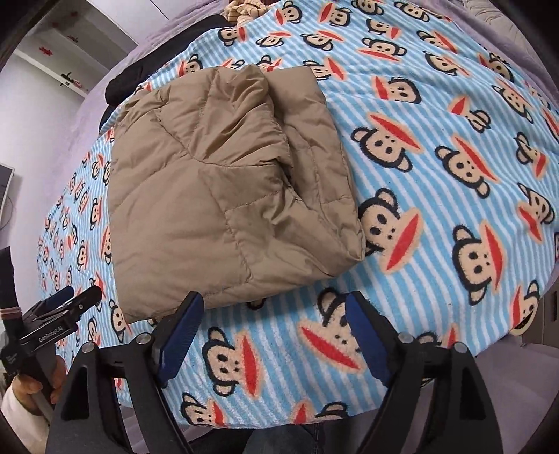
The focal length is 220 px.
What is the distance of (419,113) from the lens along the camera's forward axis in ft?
0.638

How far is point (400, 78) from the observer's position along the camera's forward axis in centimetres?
21.0

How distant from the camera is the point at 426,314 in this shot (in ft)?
0.508

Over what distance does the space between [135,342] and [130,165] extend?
21.8cm

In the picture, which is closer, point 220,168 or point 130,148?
point 220,168

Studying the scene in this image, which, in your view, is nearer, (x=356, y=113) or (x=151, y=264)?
(x=151, y=264)

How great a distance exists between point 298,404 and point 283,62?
50.2 centimetres

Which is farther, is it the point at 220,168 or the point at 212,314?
the point at 212,314

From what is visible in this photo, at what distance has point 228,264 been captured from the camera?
0.156 m

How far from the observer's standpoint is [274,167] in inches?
6.15

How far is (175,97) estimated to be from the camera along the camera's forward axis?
203 millimetres

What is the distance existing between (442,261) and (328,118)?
17.8 cm

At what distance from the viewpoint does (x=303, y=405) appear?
0.545 ft

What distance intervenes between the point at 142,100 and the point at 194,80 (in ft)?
0.346

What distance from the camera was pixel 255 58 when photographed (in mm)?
321

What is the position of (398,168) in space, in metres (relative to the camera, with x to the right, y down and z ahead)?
(0.137, -0.077, 0.199)

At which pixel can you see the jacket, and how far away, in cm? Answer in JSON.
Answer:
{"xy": [217, 195], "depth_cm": 16.2}

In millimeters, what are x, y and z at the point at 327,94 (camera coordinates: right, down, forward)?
(76, -205, 248)
